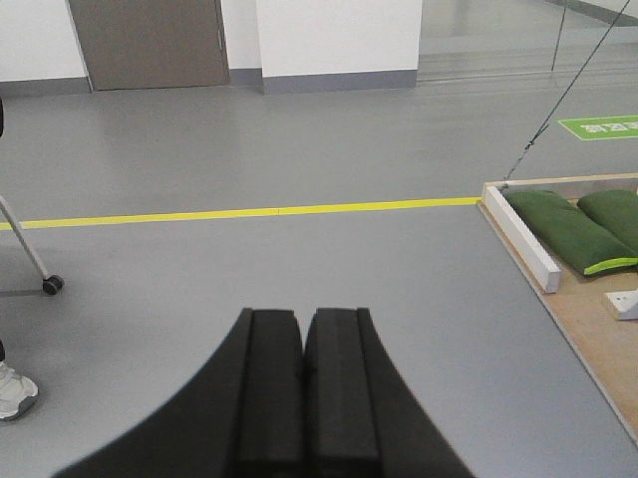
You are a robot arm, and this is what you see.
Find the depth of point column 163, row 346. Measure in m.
1.342 m from the camera.
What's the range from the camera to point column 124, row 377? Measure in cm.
It's 126.0 cm away.
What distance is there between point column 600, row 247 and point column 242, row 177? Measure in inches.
54.3 in or so.
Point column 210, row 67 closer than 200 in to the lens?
Yes
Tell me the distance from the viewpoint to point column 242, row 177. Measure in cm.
218.0 cm from the camera.
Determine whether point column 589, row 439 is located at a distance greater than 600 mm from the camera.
Yes
